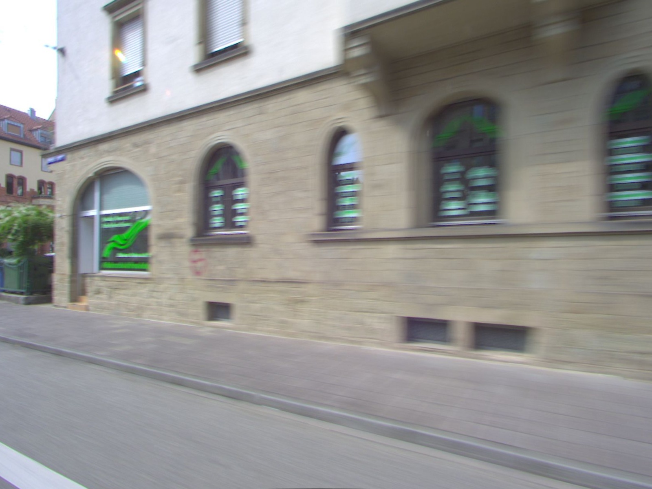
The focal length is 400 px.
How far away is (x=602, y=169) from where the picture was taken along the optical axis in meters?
5.11

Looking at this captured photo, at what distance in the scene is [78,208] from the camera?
452 inches

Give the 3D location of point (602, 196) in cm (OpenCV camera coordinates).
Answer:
(343, -57, 506)

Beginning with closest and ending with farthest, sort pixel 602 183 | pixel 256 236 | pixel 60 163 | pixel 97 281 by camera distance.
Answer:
pixel 602 183
pixel 256 236
pixel 97 281
pixel 60 163

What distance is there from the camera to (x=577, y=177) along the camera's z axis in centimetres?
513

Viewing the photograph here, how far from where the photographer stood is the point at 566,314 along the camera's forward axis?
5.13m

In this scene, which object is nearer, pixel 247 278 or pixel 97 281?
pixel 247 278

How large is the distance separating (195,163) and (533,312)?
279 inches

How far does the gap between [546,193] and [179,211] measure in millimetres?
7243

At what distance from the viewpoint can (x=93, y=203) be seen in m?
11.2

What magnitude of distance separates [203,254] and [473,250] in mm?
5521

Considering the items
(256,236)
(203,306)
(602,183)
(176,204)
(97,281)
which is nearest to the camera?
(602,183)

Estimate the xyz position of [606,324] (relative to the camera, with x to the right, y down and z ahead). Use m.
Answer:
(3.39, 0.93, 4.91)

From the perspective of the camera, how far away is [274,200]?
24.9 ft

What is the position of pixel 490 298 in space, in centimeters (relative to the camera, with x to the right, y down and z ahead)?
(227, 72, 557)

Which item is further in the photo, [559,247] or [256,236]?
[256,236]

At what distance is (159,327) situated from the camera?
8.47 metres

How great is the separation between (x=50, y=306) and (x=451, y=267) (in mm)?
11671

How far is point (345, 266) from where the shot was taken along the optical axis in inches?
267

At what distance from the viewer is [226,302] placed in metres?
8.09

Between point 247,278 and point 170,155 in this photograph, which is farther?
point 170,155

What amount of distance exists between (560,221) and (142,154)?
8973mm

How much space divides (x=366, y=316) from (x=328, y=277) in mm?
935
